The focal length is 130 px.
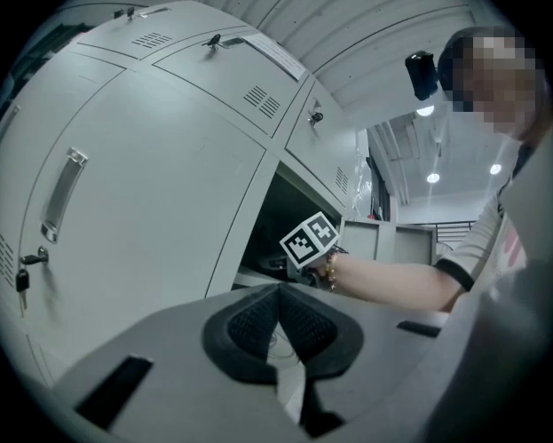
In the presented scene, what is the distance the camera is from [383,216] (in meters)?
4.149

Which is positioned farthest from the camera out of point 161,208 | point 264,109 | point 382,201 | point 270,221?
point 382,201

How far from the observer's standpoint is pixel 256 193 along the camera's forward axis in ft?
0.641

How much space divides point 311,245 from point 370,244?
0.194 metres

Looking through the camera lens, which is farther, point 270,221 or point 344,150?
point 270,221

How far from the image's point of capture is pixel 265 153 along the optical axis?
20.7cm

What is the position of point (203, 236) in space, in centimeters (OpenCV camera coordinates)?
(-8.8, 1.8, 15.0)

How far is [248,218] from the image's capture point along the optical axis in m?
0.187

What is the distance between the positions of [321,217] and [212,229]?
19.3cm

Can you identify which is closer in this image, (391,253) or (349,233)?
(391,253)

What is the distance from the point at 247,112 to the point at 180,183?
16.4 centimetres

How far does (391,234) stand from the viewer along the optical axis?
26.9 cm

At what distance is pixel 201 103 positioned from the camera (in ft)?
0.471

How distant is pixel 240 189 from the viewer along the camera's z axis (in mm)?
180

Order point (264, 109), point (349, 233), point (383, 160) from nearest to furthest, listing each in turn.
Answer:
point (264, 109) → point (349, 233) → point (383, 160)

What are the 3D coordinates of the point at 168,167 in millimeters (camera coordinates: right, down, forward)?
(-127, -63, 125)

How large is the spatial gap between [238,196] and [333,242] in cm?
18.0

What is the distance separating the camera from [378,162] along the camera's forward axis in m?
3.732

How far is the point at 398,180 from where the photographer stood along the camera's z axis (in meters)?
4.131

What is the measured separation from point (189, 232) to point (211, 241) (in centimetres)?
2.9

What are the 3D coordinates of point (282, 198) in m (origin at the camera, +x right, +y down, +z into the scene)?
(0.018, -0.067, 0.381)

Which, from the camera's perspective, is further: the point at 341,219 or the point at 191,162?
the point at 341,219

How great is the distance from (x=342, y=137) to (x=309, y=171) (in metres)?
0.275
